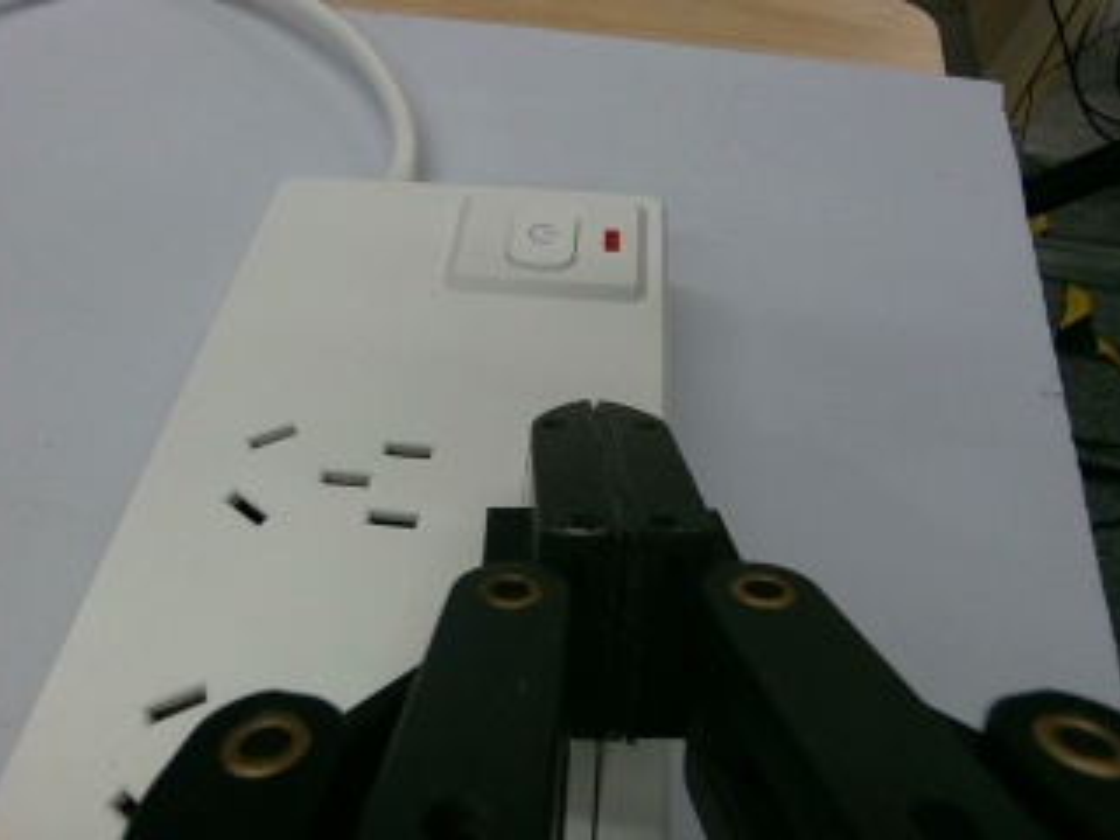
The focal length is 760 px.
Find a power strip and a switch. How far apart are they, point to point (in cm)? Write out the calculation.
Power strip: pixel (439, 309), depth: about 14.2 cm
Switch: pixel (547, 222), depth: about 15.3 cm
Offset in the image plane: about 2.8 cm
Depth offset = 15.3 - 14.2 = 1.1 cm
Total distance = sqrt(offset in the image plane^2 + depth offset^2) = sqrt(2.8^2 + 1.1^2) = 3.0 cm
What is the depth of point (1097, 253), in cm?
107.5
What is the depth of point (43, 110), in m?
0.227
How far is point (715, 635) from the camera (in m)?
0.069
